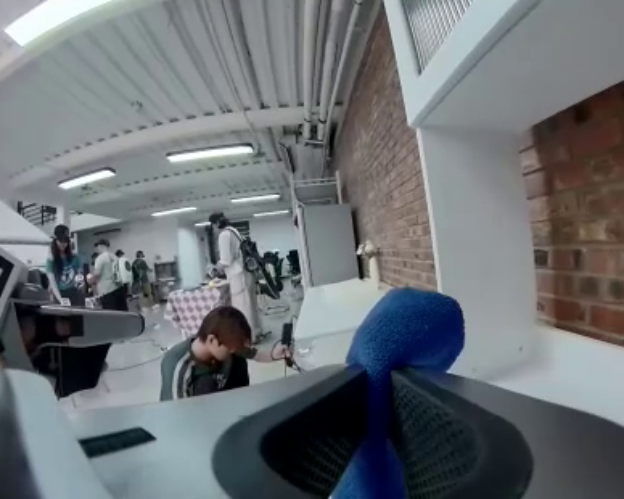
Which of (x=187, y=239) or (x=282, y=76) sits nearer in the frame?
(x=282, y=76)

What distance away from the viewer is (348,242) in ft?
8.08

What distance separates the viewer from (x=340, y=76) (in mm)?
1817

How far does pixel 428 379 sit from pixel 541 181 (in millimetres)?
578

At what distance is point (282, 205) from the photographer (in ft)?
14.48

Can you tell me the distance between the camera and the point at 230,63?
2.07 metres

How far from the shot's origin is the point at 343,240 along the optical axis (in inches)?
96.98

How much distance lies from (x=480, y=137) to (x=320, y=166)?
4.10 m

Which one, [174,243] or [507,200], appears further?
[174,243]

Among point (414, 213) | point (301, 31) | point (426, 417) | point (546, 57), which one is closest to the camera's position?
point (426, 417)

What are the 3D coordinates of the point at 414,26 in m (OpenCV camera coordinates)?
(0.149, -0.388, 0.308)

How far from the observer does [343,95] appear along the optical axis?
7.729ft

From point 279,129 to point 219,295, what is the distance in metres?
2.44

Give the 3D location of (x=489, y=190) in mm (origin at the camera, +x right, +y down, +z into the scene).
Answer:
(330, -115, 375)

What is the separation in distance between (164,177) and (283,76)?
3.27 m

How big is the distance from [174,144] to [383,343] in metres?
4.34

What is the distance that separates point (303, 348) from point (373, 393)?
0.95 m

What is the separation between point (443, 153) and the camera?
0.38 metres

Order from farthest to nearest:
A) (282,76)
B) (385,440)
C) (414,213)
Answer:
1. (282,76)
2. (414,213)
3. (385,440)

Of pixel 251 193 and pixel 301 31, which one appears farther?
pixel 251 193

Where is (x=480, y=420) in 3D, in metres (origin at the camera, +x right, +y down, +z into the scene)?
(0.045, 0.051, 0.051)

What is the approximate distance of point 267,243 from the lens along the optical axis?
450.1cm

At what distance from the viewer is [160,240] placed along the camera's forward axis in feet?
15.31
